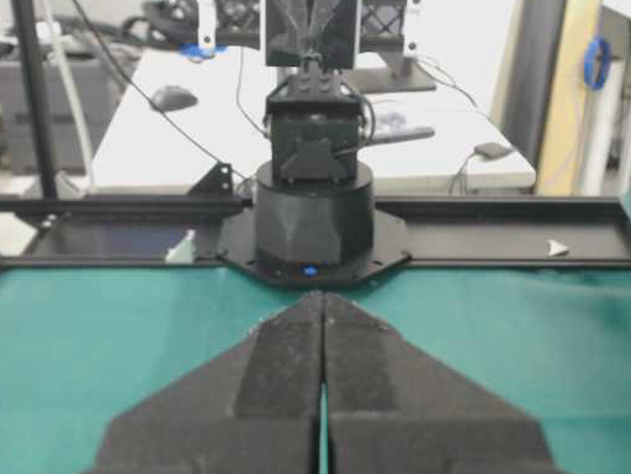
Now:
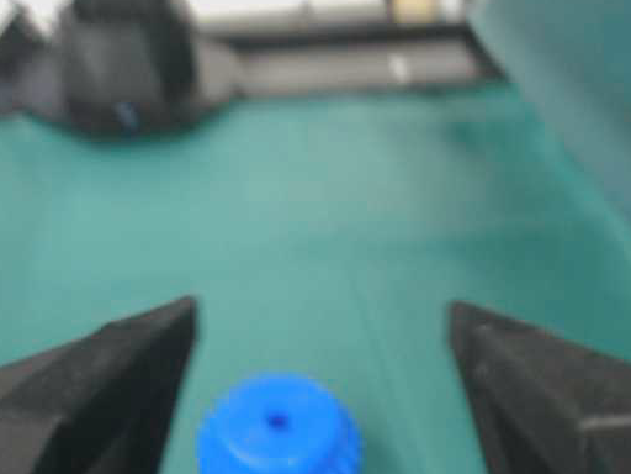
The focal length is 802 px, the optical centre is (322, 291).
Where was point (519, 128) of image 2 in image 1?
out of view
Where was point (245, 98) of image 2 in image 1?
[412, 262]
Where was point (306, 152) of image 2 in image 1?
[466, 317]
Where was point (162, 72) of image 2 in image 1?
[344, 237]
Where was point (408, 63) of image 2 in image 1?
[563, 241]
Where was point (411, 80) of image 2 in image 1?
[565, 259]
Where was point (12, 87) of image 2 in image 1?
[213, 239]
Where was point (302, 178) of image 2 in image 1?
[462, 341]
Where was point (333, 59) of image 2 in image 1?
[492, 234]
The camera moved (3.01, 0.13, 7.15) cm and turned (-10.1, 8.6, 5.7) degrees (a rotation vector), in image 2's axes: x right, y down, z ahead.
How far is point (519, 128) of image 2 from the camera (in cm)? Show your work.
Match in image 1: out of view, so can't triangulate
Depth by eye ≈ 71.2 cm
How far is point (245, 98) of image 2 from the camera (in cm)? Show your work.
Match in image 1: (412, 262)
Lens distortion: small
With the camera's turn undone = (412, 262) rotated by (10.1, -8.6, -5.7) degrees = (281, 116)
Shift in x = 281 - 245 = 36 px
Pixels from centre = 281 - 322 = -41 px
Depth = (focal length · move right - pixels from centre · move ahead) / shift = (802 · 3.01 - (-41) · 7.15) / 36 = (2414.02 - (-293.15)) / 36 = 2707.17 / 36 = 75.2 cm
